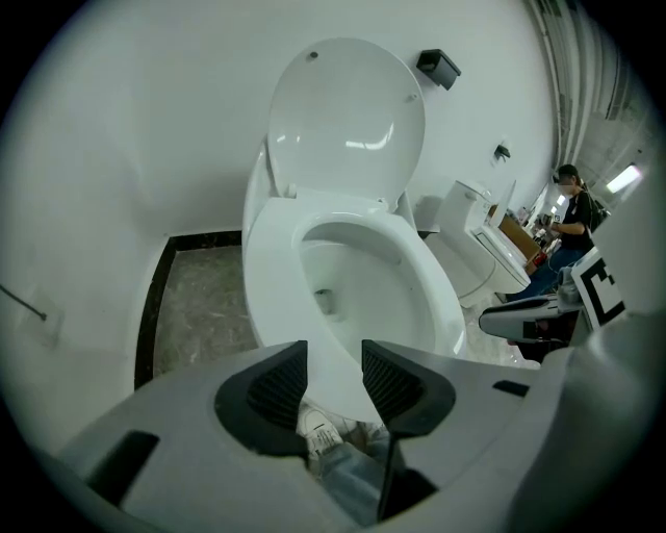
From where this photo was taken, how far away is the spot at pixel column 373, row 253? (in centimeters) 41.5 centimeters
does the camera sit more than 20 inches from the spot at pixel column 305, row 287 no
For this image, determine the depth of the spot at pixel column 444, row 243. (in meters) 0.930 meters
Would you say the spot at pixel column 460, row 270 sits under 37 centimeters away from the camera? no
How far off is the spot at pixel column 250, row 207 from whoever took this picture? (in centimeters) 25.1 centimeters
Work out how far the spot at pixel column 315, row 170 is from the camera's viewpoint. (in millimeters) 318 millimeters
